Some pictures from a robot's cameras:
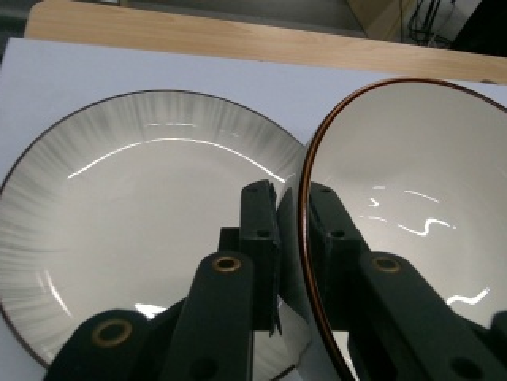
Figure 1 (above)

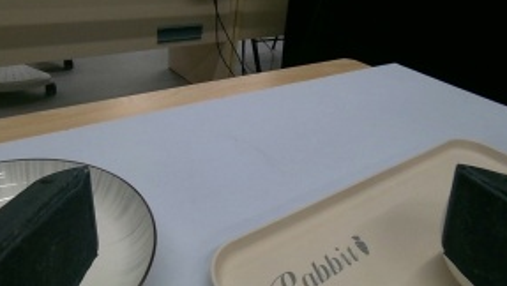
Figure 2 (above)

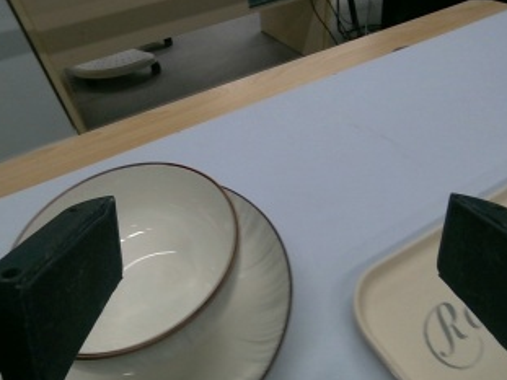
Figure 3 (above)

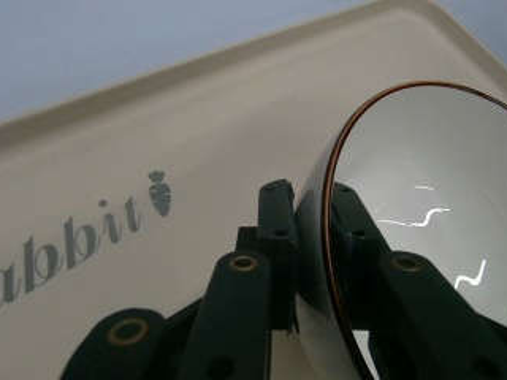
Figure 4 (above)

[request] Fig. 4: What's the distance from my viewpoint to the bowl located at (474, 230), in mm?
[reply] Approx. 133 mm.
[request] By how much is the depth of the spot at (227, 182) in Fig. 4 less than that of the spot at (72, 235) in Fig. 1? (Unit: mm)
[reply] 29 mm.
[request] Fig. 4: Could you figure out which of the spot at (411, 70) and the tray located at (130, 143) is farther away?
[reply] The spot at (411, 70).
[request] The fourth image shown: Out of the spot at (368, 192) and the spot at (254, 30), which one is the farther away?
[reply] The spot at (254, 30).
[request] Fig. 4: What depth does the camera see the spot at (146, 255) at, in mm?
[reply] Approx. 130 mm.
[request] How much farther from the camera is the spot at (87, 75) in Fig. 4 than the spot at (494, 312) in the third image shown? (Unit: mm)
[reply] 82 mm.
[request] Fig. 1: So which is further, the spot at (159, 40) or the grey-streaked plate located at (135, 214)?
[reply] The spot at (159, 40).
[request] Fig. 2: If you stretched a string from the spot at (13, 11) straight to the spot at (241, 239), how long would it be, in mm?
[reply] Approx. 1210 mm.
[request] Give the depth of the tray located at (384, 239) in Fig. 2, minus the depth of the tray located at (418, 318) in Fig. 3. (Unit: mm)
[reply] 102 mm.
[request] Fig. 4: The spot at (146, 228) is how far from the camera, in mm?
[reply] Approx. 134 mm.
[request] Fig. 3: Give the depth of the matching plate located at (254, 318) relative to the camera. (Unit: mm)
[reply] Approx. 203 mm.
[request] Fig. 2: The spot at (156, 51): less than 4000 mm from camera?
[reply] Yep.
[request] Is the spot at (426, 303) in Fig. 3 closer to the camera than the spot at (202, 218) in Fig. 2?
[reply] Yep.
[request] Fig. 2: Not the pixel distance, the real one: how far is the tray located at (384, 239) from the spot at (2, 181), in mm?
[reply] Approx. 296 mm.
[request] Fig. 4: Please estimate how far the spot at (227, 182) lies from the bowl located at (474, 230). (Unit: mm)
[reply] Approx. 104 mm.
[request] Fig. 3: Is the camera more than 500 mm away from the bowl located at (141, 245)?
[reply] Nope.
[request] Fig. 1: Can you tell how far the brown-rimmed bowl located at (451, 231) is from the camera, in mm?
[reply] Approx. 136 mm.
